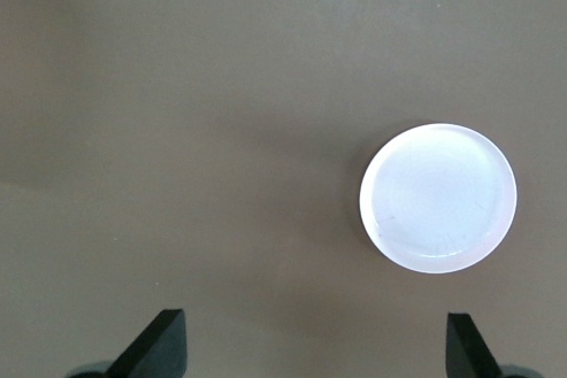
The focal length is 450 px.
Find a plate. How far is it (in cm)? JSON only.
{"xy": [437, 189], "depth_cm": 53.8}
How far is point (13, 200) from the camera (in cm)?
56.0
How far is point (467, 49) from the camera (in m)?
0.508
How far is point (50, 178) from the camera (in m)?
0.552
